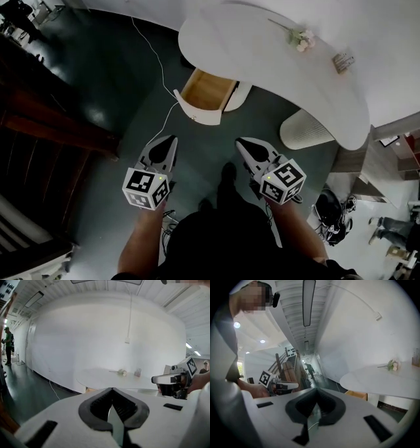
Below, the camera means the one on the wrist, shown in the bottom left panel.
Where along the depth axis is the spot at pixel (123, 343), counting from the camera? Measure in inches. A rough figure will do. approximately 39 inches
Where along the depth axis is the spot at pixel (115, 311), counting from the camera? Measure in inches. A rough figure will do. approximately 35 inches
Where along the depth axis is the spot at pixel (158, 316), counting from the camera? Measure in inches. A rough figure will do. approximately 30 inches
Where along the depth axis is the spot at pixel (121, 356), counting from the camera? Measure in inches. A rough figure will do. approximately 40 inches
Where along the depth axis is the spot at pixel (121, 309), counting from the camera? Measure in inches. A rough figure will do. approximately 34 inches
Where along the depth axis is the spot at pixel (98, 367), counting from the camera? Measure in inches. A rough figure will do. approximately 43 inches
